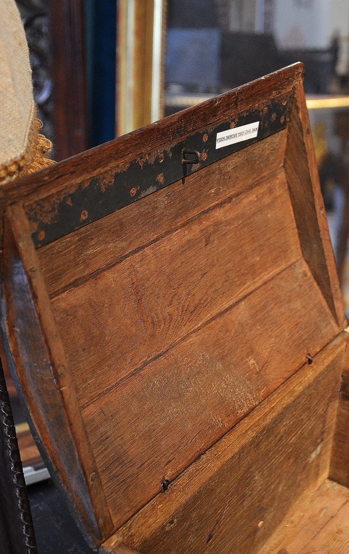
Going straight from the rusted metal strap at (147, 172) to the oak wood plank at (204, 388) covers 0.272 m.
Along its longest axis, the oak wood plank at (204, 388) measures 0.342 m.
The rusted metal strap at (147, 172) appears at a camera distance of 0.981 m.
